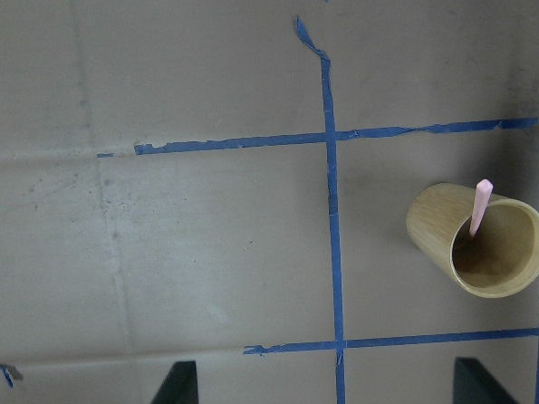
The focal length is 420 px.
(1) how far sideways is the tan wooden cup at column 495, row 264 from the tool tip
1) 6.9 in right 2) 6.9 in left
Solution: 1)
(2) How far ahead of the fingertips is the tan wooden cup at column 495, row 264, measured along the gripper's pointing direction?
1) 8.9 in 2) 15.1 in 3) 43.0 in 4) 25.5 in
Solution: 1)
